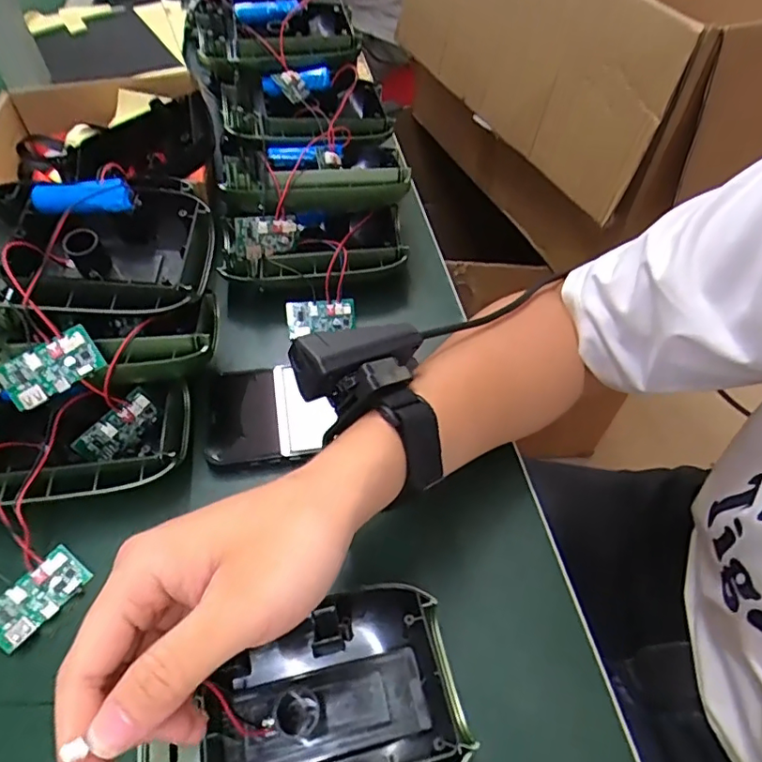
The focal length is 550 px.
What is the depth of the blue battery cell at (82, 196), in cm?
37.5
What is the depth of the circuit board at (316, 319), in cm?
45.0
